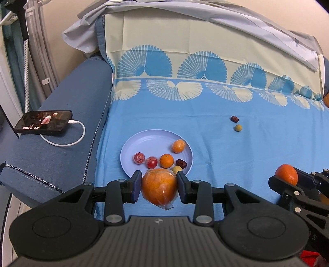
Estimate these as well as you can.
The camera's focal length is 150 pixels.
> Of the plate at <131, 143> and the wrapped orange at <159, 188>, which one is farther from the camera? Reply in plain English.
Comparing the wrapped orange at <159, 188> with the plate at <131, 143>, the object at greater depth is the plate.
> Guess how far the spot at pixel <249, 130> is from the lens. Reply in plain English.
The distance from the camera to the spot at pixel <249, 130> comes out to 52.6cm.
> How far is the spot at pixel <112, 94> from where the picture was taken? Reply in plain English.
Relative to the camera, the spot at pixel <112, 94> sits at a depth of 65.8cm.
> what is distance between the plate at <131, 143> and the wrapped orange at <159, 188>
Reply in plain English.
The plate at <131, 143> and the wrapped orange at <159, 188> are 34.5cm apart.
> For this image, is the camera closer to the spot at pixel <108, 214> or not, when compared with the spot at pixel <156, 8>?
Yes.
